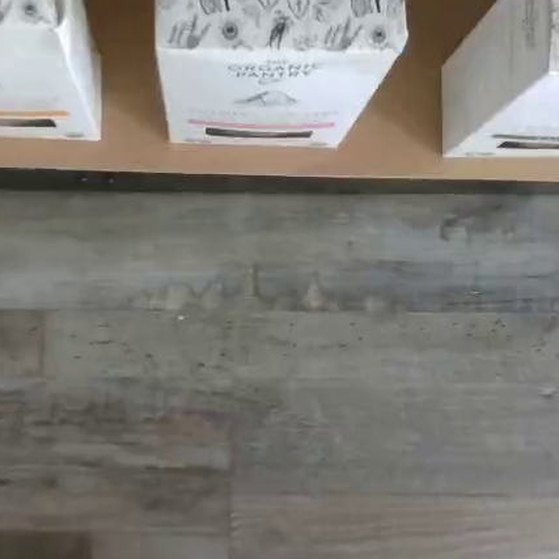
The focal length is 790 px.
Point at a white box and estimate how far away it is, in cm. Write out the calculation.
Location: (258, 70)
Edges: (160, 71), (388, 71)
Size in pixels = 388 − 160 = 228 px
Actual size ≈ 11.8 cm
Distance = focal length × actual size ÷ size in pixels = 790 × 11.8 ÷ 228 = 40.9 cm
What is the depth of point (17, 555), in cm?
61.8
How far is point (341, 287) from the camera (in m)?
0.628
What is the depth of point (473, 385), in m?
0.622
